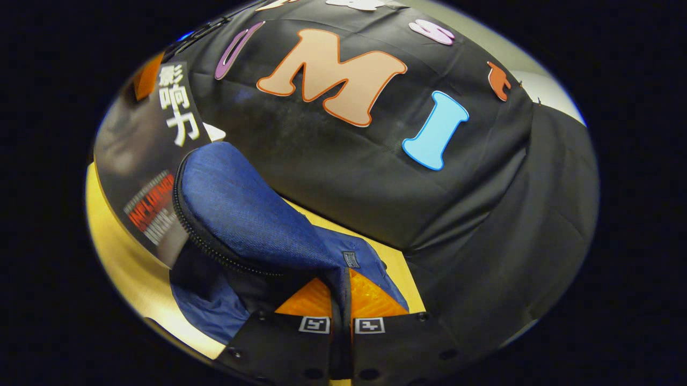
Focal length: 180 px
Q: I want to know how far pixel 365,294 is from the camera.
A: 93 mm from the camera.
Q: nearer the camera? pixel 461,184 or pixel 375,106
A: Pixel 375,106 sits closer.
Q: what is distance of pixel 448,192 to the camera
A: The camera is 532 mm from pixel 448,192.
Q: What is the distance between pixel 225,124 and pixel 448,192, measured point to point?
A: 831 mm or so.
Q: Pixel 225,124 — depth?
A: 429 mm from the camera.
